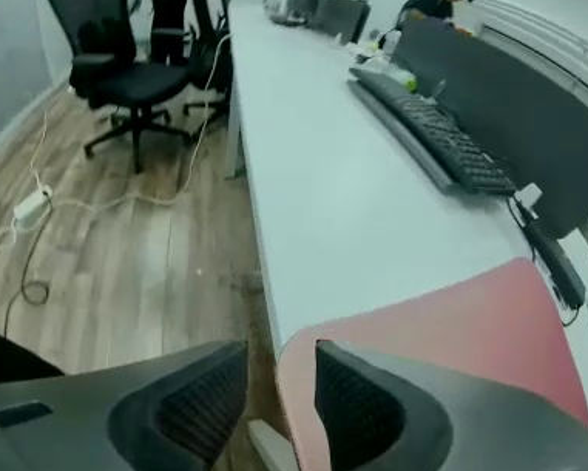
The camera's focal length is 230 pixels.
Please give distance of the mat at x=473, y=328 from the point at x=417, y=57. Use millimetres. Leave out the unit.
837
does the camera sit more than 300 mm from the mat at x=473, y=328
No.
Which sits further from the lens, the black keyboard at x=434, y=136 or the point at x=417, y=57?
point at x=417, y=57
For this image, determine the depth of the point at x=419, y=176. Use millimetres. Leave out the unit.
312
